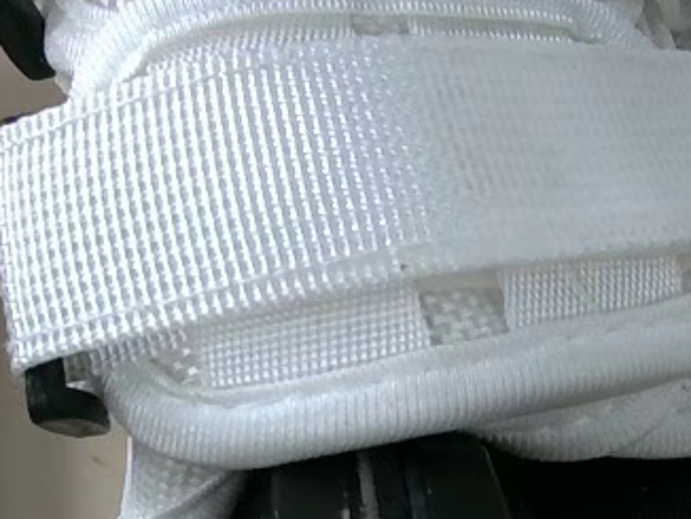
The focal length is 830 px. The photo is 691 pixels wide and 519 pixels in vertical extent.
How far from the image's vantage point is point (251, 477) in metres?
0.071

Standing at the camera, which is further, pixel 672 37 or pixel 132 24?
pixel 672 37

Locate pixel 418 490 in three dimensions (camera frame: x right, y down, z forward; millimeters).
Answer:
(6, 19, 67)

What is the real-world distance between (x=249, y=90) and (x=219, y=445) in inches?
1.18

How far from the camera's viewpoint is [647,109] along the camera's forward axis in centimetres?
8.4

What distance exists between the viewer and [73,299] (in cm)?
6.6

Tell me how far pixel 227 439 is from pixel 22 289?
0.021 metres

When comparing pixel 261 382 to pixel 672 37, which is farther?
pixel 672 37

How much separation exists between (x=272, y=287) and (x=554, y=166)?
1.10 inches

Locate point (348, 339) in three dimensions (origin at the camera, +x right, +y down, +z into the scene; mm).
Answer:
(0, 6, 67)

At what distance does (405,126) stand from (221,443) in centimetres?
3.1

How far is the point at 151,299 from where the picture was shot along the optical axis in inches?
2.58

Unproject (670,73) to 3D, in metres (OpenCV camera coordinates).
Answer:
(0.032, -0.018, 0.087)

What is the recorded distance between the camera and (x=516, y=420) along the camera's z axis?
0.248ft

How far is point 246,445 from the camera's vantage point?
0.066 m

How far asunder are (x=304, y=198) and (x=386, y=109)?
1.2 centimetres

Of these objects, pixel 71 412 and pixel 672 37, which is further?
pixel 672 37

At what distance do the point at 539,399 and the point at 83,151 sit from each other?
4.4 centimetres

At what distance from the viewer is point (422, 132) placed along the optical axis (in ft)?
0.239

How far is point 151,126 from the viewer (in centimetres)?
7.2

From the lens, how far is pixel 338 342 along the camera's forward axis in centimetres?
6.7
